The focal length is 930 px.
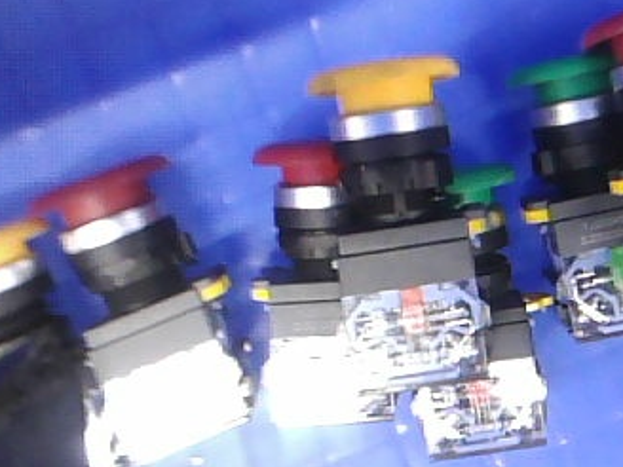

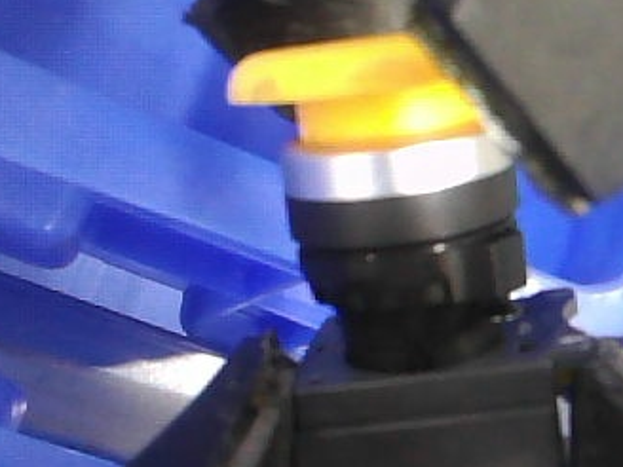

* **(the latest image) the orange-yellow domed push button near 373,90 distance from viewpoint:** 10 centimeters
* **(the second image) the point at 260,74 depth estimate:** 11 centimeters
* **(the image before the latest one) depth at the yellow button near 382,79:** 21 centimeters
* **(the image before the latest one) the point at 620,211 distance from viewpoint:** 23 centimeters
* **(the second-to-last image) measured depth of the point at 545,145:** 24 centimeters
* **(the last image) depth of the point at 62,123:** 16 centimeters
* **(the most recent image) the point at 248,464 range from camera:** 9 centimeters
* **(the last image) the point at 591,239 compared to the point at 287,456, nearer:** The point at 287,456
